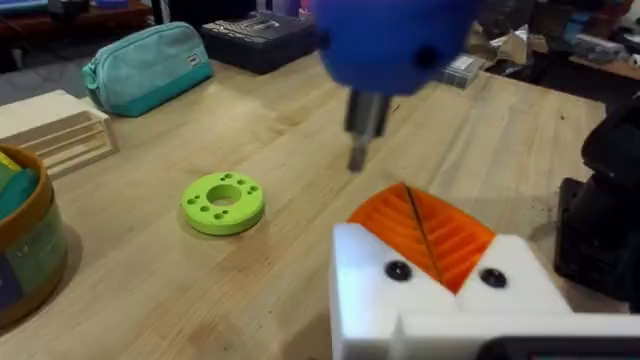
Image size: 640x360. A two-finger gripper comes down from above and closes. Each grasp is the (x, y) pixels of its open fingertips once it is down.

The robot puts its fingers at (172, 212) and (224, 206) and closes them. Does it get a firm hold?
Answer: Yes

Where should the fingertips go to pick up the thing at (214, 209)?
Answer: [[172, 226], [225, 205]]

